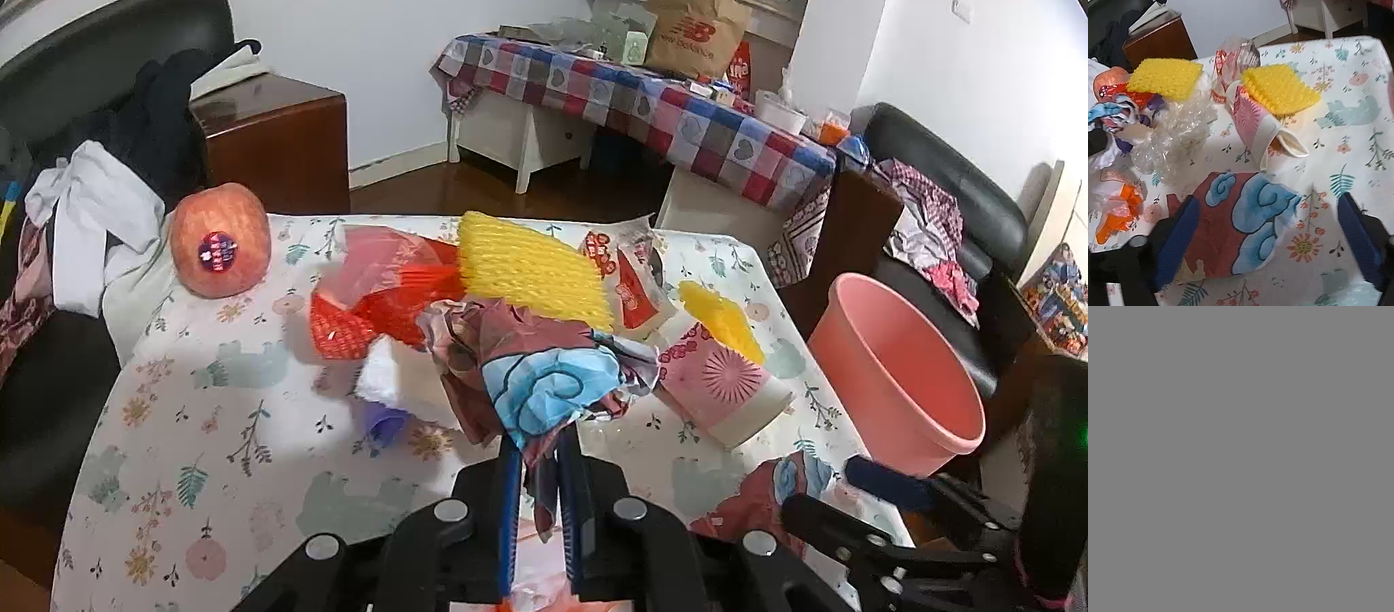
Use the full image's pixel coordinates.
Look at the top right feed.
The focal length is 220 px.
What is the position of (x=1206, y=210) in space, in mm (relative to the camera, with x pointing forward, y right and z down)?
(134, -22, 36)

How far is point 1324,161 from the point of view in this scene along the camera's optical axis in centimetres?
17.0

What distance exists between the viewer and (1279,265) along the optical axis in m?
0.13

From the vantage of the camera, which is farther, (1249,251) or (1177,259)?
(1249,251)

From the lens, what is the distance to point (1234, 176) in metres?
0.14

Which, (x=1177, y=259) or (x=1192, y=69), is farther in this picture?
(x=1192, y=69)

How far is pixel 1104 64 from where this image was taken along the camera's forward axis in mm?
622

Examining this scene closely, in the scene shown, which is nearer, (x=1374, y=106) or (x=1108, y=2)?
(x=1374, y=106)

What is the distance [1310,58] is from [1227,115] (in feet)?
0.45

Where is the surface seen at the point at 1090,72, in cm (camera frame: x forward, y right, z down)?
(60.2, -53.5, -26.4)

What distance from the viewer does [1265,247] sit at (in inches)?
4.89

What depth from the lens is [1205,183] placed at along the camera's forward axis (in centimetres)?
14.2

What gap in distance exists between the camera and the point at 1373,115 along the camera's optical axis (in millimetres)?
174

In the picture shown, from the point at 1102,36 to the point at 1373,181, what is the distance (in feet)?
3.77

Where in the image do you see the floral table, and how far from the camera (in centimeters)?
[1357,102], 19.6 centimeters

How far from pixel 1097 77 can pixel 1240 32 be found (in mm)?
1262

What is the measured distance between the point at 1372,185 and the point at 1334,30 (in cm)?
141.5

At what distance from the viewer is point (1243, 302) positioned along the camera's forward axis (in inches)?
4.76
